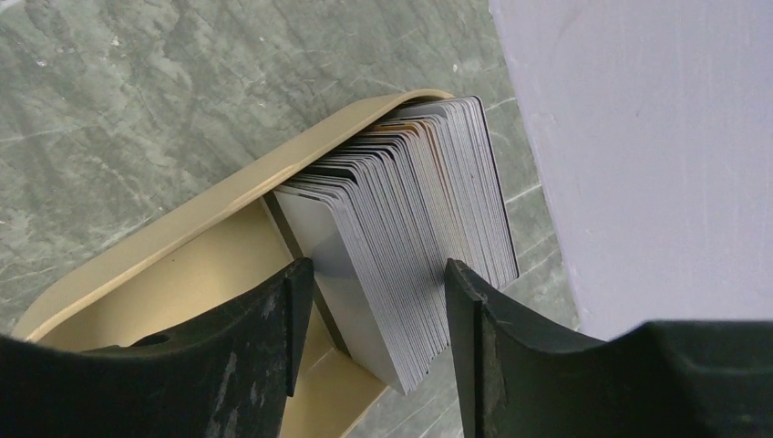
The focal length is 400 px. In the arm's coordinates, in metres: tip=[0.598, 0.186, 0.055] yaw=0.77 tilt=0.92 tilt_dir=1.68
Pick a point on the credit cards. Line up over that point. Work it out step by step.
Credit cards: pixel (428, 229)
Where the gripper would land: (378, 266)
Offset right in the image ≈ 0.010 m
Offset up in the image ≈ 0.016 m
Image right, in the arm's axes = (cos(yaw), sin(yaw)) = (cos(0.77), sin(0.77)) = (0.718, 0.696)
Image up, in the arm's axes = (-sin(yaw), cos(yaw)) = (-0.696, 0.718)
Move = offset right × image right + offset up × image up = 0.010 × (0.718, 0.696) + 0.016 × (-0.696, 0.718) = (-0.004, 0.018) m
Target = tip + move = (0.598, 0.186) + (-0.004, 0.018) = (0.594, 0.204) m
Length of the move = √((-0.004)² + 0.018²) = 0.018 m
Lined up before the move (within 0.02 m)? 0.018 < 0.02, so yes
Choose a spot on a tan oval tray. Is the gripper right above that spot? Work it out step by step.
Tan oval tray: pixel (182, 229)
Where the gripper would land: (378, 266)
Offset right in the image ≈ -0.063 m
Offset up in the image ≈ 0.022 m
Image right, in the arm's axes = (cos(yaw), sin(yaw)) = (cos(0.77), sin(0.77)) = (0.718, 0.696)
Image up, in the arm's axes = (-sin(yaw), cos(yaw)) = (-0.696, 0.718)
Move = offset right × image right + offset up × image up = -0.063 × (0.718, 0.696) + 0.022 × (-0.696, 0.718) = (-0.061, -0.028) m
Target = tip + move = (0.598, 0.186) + (-0.061, -0.028) = (0.537, 0.158) m
Length of the move = √((-0.061)² + (-0.028)²) = 0.067 m
Lined up (within 0.02 m)? 0.067 ≥ 0.02, so no
